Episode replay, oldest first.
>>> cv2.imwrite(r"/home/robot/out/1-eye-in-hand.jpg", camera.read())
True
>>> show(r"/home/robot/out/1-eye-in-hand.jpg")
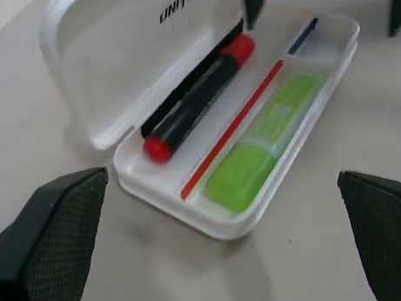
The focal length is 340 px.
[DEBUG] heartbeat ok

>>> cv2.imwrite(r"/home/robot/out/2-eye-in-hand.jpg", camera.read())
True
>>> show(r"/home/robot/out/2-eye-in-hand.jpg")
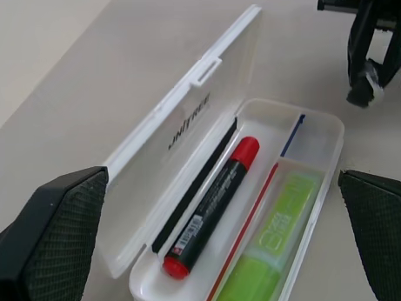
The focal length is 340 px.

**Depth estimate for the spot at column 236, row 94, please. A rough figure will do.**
About 29 cm.

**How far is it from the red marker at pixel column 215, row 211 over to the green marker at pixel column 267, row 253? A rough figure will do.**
About 4 cm.

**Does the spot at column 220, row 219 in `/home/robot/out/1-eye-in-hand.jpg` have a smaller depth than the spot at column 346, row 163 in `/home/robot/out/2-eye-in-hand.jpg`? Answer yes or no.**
Yes.

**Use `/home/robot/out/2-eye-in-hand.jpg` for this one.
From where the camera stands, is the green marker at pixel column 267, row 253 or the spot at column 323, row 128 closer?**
The green marker at pixel column 267, row 253.

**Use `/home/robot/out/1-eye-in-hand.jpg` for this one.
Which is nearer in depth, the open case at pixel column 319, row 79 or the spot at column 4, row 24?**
The open case at pixel column 319, row 79.

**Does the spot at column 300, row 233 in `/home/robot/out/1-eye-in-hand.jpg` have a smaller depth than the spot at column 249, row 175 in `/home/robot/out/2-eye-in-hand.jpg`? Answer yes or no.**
Yes.

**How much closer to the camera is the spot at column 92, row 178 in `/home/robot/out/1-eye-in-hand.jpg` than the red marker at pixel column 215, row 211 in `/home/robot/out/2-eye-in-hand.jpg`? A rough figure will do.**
14 cm.

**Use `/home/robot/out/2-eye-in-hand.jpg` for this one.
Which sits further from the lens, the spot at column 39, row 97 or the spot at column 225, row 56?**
The spot at column 39, row 97.

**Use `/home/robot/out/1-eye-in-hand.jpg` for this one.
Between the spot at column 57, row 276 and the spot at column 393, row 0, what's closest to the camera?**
The spot at column 57, row 276.

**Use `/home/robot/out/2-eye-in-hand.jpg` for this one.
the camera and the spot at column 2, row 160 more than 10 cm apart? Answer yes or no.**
Yes.

